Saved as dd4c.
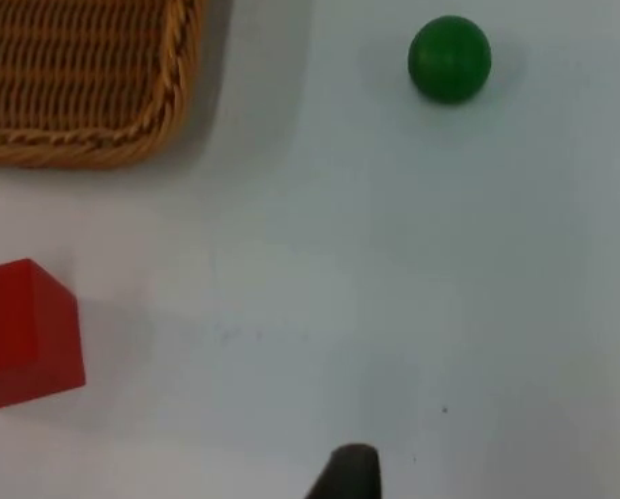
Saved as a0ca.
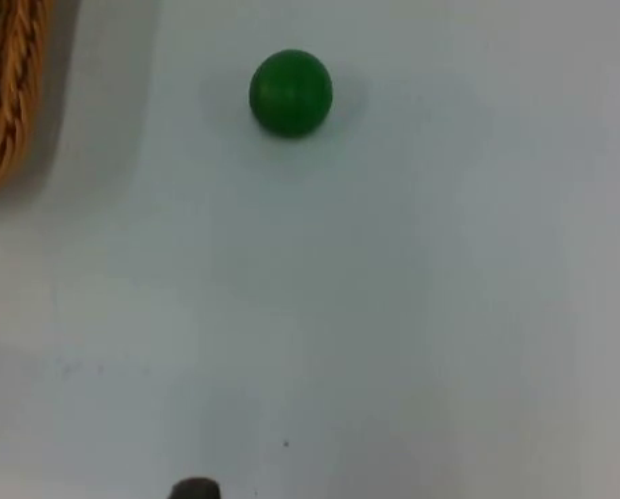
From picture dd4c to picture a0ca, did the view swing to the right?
yes

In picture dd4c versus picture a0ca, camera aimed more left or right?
left

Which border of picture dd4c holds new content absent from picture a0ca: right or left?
left

